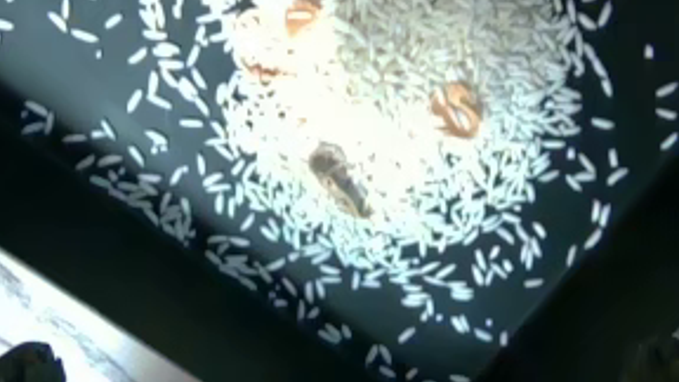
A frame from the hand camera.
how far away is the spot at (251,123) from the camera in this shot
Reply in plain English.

215 mm.

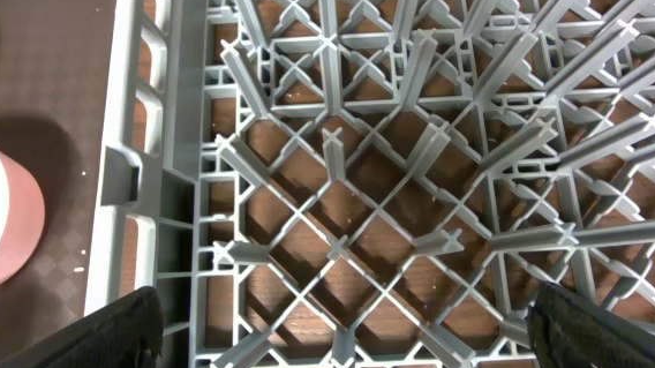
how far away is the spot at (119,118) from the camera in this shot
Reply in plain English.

184 mm.

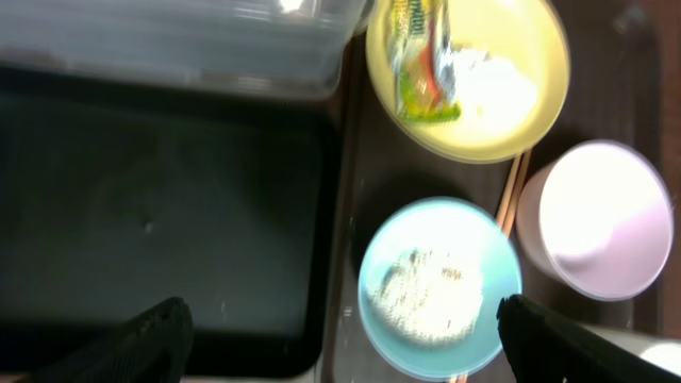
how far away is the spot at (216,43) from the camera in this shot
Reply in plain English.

228 mm.

